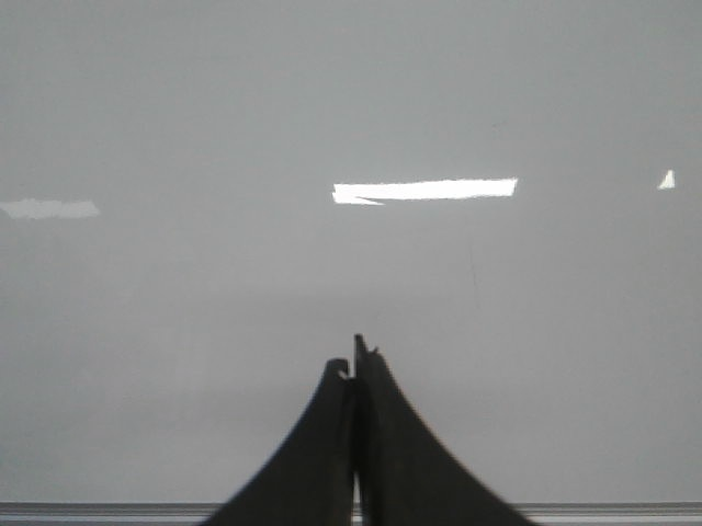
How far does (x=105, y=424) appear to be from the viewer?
37.4cm

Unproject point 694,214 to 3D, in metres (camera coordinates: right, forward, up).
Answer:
(0.219, 0.344, 0.023)

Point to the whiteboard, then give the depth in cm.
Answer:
(166, 110), 36.1 cm

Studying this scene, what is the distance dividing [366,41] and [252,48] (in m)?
0.07

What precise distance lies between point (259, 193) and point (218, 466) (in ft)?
0.62

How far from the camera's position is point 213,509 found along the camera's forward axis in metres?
0.37

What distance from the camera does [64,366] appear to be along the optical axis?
1.226ft

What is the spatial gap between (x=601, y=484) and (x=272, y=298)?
249 mm

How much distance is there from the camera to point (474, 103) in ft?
1.14

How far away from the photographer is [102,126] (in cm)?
36.5

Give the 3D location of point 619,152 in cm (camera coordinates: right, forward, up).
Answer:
(17.2, 34.5, 6.2)

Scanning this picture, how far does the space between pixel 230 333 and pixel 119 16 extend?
223 mm

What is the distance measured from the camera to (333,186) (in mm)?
355

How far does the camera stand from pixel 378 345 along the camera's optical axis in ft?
1.18

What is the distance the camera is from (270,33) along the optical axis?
354 millimetres
